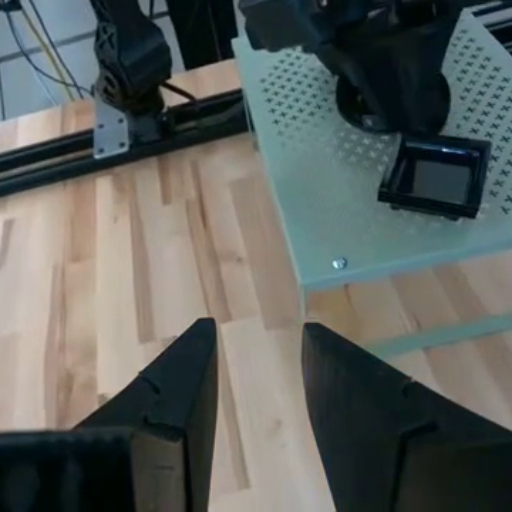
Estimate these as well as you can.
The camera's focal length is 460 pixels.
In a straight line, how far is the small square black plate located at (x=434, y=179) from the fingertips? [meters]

0.262m

